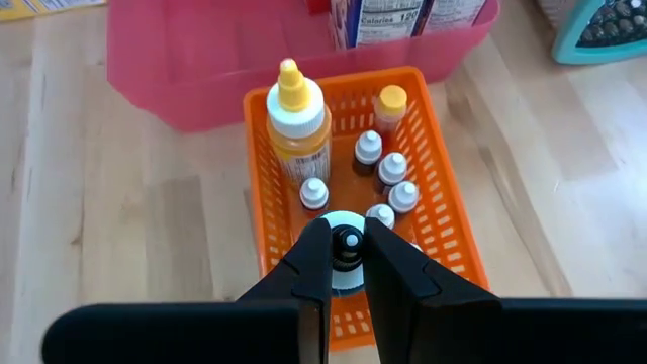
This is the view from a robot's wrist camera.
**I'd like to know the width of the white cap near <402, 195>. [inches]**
0.7

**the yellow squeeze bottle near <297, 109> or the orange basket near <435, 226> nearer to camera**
yellow squeeze bottle

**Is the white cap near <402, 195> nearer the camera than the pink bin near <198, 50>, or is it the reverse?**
white cap

